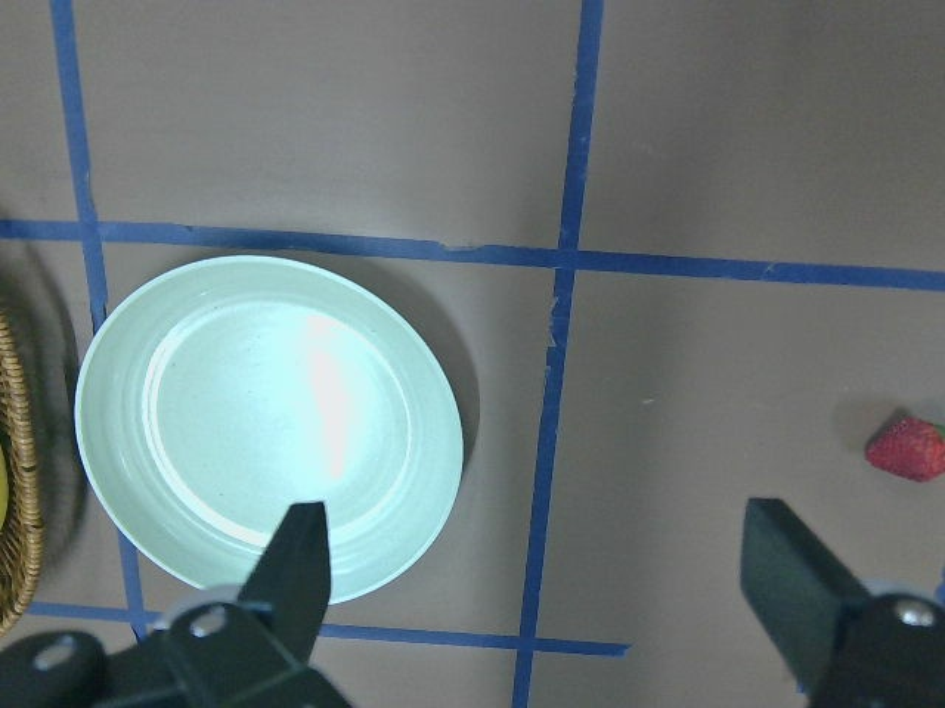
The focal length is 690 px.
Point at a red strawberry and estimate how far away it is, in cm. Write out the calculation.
Location: (907, 449)
Edges: (900, 476), (918, 420)
Apparent span = sqrt((918 - 900)**2 + (476 - 420)**2) = 59 px
Physical span ~ 3.0 cm
Distance = focal length * physical span / apparent span = 690 * 3.0 / 59 = 35.1 cm
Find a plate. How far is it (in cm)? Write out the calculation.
Location: (251, 387)
Edges: (77, 403), (461, 448)
Apparent span = sqrt((461 - 77)**2 + (448 - 403)**2) = 387 px
Physical span ~ 19.5 cm
Distance = focal length * physical span / apparent span = 690 * 19.5 / 387 = 34.8 cm
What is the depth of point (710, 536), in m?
0.389
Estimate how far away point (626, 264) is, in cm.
34.0
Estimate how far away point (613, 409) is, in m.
0.365
